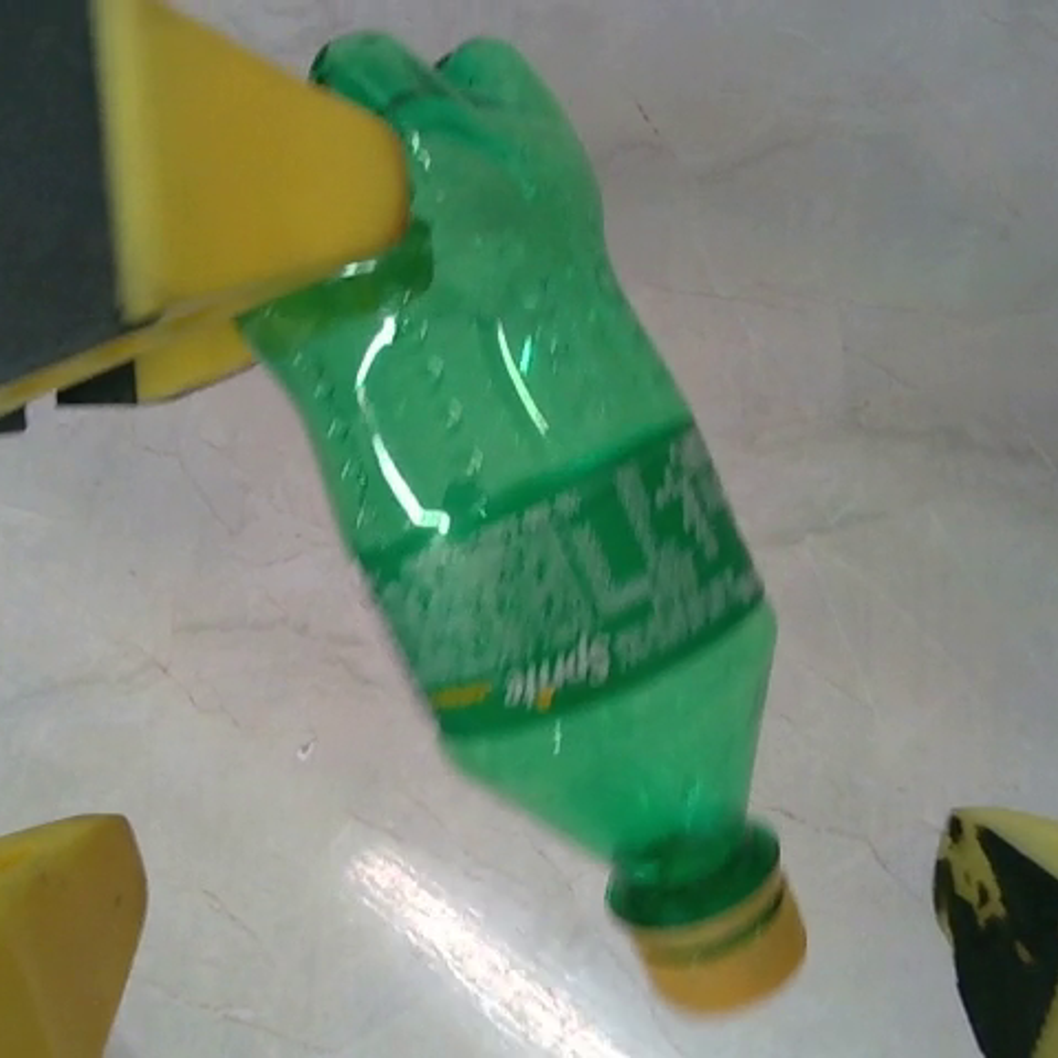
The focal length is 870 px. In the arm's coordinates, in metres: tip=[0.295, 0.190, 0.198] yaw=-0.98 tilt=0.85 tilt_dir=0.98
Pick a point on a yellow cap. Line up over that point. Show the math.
Yellow cap: pixel (721, 935)
Spot straight below the gripper: (665, 841)
Offset right in the image: about 0.007 m
Offset up in the image: about -0.015 m
Image right, in the arm's axes = (cos(yaw), sin(yaw)) = (cos(-0.98), sin(-0.98)) = (0.557, -0.830)
Image up, in the arm's axes = (-sin(yaw), cos(yaw)) = (0.830, 0.557)
Move = offset right * image right + offset up * image up = 0.007 * (0.557, -0.830) + (-0.015) * (0.830, 0.557) = (-0.009, -0.014) m
Target = tip + move = (0.295, 0.190) + (-0.009, -0.014) = (0.286, 0.176) m
Length of the move = sqrt((-0.009)^2 + (-0.014)^2) = 0.017 m
Lined up to begin with (within 0.02 m)? 0.017 < 0.02, so yes
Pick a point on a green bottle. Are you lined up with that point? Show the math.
Green bottle: pixel (534, 530)
Spot straight below the gripper: (665, 841)
Offset right in the image: about -0.006 m
Offset up in the image: about 0.041 m
Image right, in the arm's axes = (cos(yaw), sin(yaw)) = (cos(-0.98), sin(-0.98)) = (0.557, -0.830)
Image up, in the arm's axes = (-sin(yaw), cos(yaw)) = (0.830, 0.557)
Move = offset right * image right + offset up * image up = -0.006 * (0.557, -0.830) + 0.041 * (0.830, 0.557) = (0.031, 0.028) m
Target = tip + move = (0.295, 0.190) + (0.031, 0.028) = (0.326, 0.218) m
Length of the move = sqrt(0.031^2 + 0.028^2) = 0.042 m
Lined up (within 0.02 m)? 0.042 >= 0.02, so no
